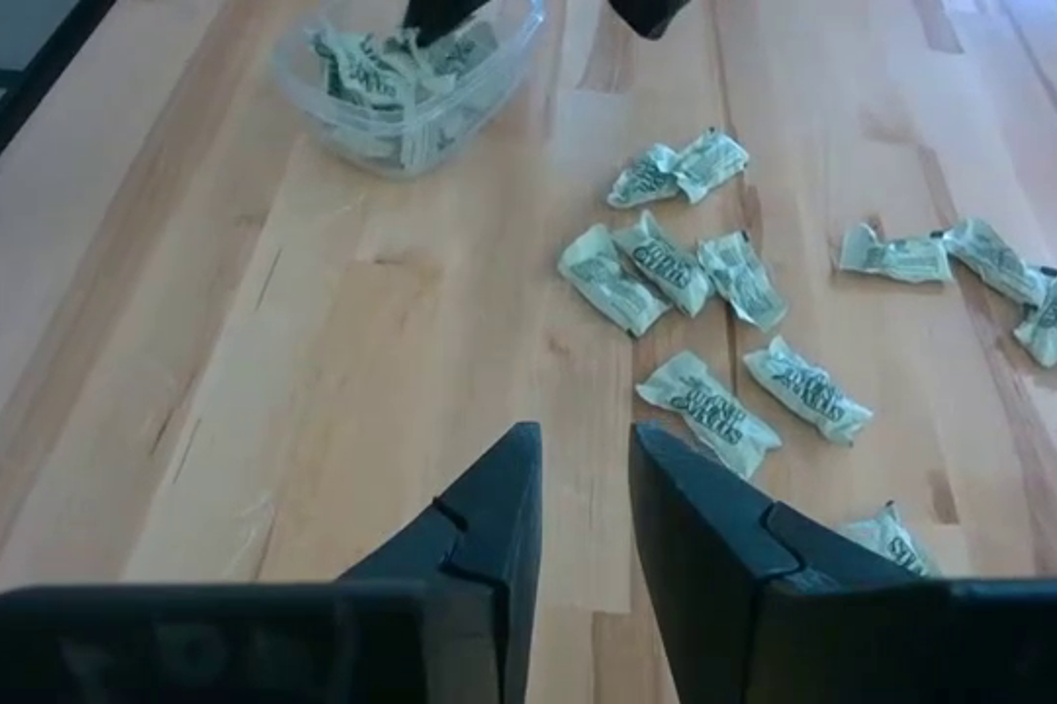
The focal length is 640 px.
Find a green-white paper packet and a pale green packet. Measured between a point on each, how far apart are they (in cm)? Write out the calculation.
Green-white paper packet: at (684, 390), depth ≈ 26.7 cm
Pale green packet: at (731, 263), depth ≈ 30.6 cm
Difference in the image plane ≈ 6.7 cm
Depth difference = 30.6 - 26.7 = 3.9 cm
Total distance = sqrt(difference in the image plane^2 + depth difference^2) = sqrt(6.7^2 + 3.9^2) = 7.8 cm
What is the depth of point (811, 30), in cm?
41.6
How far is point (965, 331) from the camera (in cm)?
29.7
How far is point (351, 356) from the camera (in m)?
0.270
